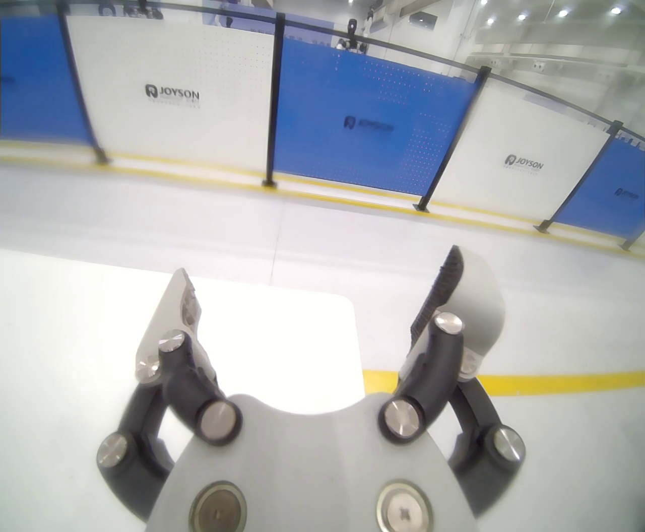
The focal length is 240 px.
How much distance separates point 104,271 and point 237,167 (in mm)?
1800

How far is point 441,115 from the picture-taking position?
1785 mm

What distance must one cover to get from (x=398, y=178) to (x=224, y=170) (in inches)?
59.20

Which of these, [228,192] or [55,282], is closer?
[55,282]

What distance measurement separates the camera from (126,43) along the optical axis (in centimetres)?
145.2

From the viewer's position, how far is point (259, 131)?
6.077 ft

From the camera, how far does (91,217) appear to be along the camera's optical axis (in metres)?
1.420

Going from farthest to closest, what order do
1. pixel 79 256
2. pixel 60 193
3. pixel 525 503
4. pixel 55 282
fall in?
pixel 60 193, pixel 79 256, pixel 525 503, pixel 55 282

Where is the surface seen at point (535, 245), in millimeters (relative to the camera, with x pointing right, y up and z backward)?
(1972, 88, -2102)

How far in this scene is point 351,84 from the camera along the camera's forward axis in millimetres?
1659

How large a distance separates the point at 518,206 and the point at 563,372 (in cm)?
170.4

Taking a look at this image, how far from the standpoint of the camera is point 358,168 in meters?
2.042

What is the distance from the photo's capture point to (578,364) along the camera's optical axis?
124.2 centimetres

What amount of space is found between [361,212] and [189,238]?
1267 mm

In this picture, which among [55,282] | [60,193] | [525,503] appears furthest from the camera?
[60,193]

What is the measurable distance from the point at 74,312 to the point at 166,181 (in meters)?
1.779

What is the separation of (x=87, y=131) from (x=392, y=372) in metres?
2.737

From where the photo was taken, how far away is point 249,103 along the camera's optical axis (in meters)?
1.726

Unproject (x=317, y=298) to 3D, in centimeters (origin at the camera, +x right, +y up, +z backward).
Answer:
(-0.3, -8.6, -47.6)

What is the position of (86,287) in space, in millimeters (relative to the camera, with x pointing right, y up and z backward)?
(-408, -57, -403)

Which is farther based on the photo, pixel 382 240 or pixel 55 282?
pixel 382 240

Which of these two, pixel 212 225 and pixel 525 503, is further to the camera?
pixel 212 225

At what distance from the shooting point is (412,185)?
2148 millimetres
